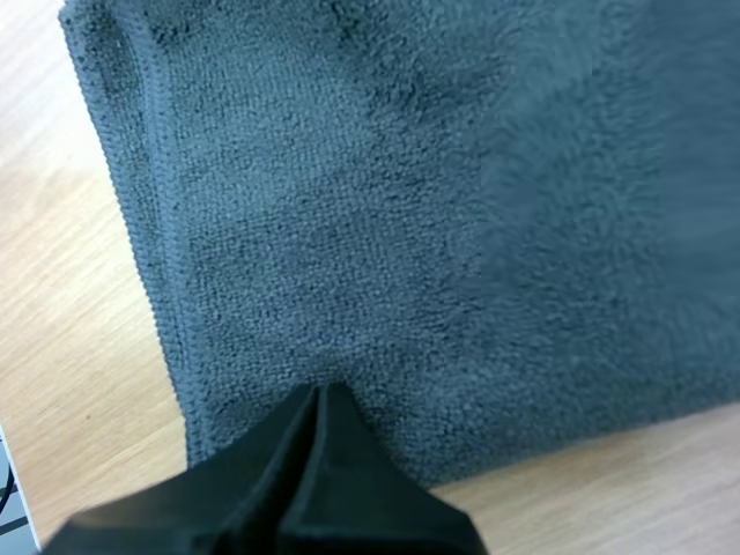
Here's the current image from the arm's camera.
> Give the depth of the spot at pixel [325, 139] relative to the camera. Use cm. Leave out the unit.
11.3
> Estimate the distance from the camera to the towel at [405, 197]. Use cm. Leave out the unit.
10.9
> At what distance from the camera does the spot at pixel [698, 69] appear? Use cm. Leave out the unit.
9.3
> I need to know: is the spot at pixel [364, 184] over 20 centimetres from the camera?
no
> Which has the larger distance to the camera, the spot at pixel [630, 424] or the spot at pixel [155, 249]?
spot at pixel [155, 249]
